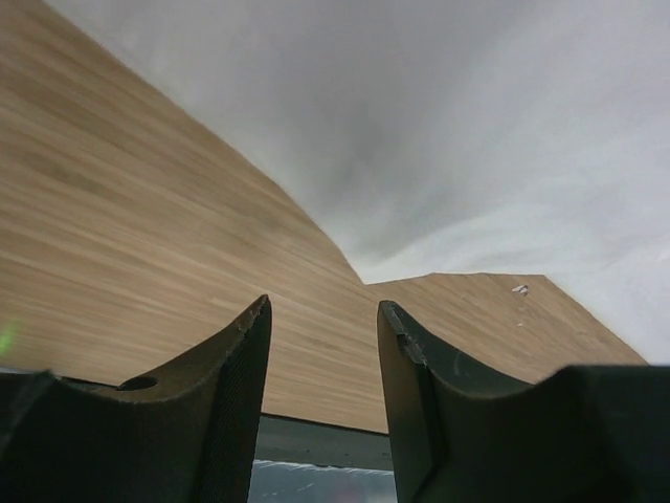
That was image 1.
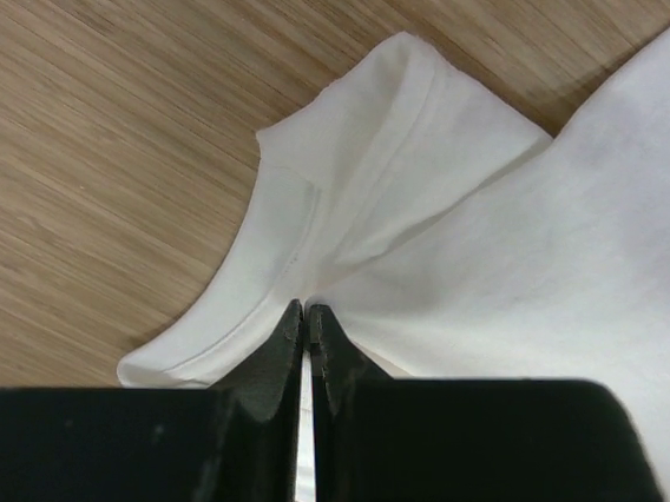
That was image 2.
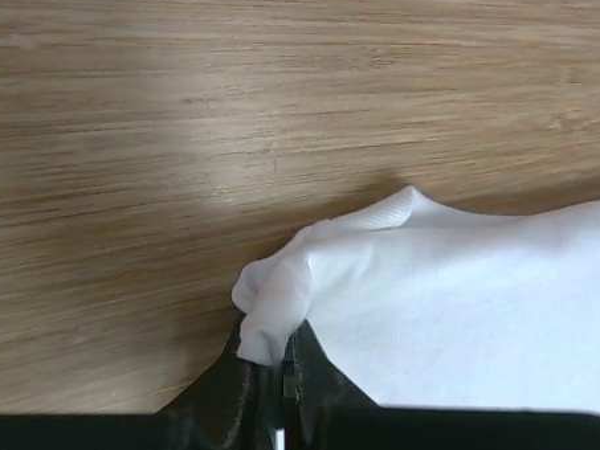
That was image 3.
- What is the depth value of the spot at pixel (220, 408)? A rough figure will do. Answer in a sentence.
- The depth is 8 centimeters.
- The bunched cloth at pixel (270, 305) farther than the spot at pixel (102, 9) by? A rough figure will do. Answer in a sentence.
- Depth difference is 3 centimeters.
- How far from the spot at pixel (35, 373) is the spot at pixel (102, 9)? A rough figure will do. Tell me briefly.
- Somewhere around 8 centimeters.
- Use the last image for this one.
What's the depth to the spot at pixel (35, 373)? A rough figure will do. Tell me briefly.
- 12 centimeters.
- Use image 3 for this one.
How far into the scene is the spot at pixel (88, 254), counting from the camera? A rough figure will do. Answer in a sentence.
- The spot at pixel (88, 254) sits about 12 centimeters away.
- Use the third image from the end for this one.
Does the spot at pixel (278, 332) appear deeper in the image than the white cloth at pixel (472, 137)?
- yes
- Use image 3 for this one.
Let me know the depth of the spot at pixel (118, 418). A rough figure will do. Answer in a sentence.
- The depth is 3 centimeters.
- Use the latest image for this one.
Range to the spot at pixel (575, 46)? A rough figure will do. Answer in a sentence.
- The camera is 17 centimeters from the spot at pixel (575, 46).
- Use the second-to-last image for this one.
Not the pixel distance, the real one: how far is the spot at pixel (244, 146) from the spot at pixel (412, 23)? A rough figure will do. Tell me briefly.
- roughly 6 centimeters
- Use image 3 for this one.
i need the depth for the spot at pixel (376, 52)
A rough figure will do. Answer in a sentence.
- I'd estimate 14 centimeters.
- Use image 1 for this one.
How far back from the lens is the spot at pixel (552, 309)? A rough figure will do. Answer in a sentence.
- The spot at pixel (552, 309) sits about 23 centimeters away.
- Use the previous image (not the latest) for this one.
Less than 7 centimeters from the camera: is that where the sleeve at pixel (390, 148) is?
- no
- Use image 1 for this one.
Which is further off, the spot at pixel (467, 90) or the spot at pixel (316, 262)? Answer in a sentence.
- It would be the spot at pixel (316, 262).
